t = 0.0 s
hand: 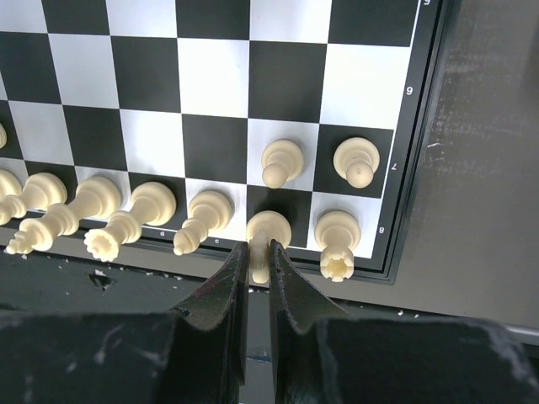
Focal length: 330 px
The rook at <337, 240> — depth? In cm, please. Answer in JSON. {"value_cm": 16.1}
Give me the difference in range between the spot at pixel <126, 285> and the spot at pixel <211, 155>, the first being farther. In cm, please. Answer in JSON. {"value_cm": 7.6}
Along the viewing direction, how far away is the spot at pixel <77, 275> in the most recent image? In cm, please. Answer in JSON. {"value_cm": 25.8}
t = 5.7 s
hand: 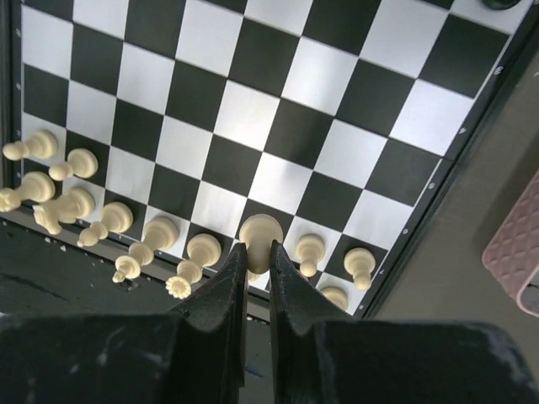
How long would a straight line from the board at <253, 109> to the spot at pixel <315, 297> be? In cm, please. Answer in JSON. {"value_cm": 15.0}
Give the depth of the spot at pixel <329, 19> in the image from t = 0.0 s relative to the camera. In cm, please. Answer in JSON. {"value_cm": 14.2}
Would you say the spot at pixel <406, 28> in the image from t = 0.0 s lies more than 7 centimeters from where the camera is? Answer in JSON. {"value": true}
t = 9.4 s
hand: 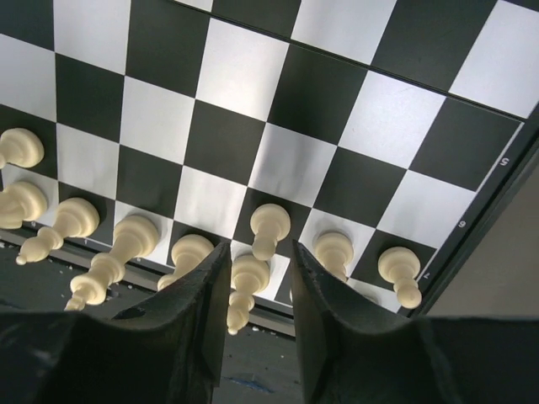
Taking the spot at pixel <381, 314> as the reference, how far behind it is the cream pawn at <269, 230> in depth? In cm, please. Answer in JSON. {"value_cm": 9.1}
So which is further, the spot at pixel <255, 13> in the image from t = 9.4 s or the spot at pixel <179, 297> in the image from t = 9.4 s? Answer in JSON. {"value": "spot at pixel <255, 13> in the image from t = 9.4 s"}
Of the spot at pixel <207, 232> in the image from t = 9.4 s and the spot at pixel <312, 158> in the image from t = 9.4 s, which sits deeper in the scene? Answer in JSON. {"value": "spot at pixel <207, 232> in the image from t = 9.4 s"}
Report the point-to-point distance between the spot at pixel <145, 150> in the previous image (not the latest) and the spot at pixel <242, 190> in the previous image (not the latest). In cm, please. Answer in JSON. {"value_cm": 7.4}
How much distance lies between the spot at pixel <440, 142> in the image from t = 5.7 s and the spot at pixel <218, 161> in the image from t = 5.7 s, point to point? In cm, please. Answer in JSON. {"value_cm": 14.2}
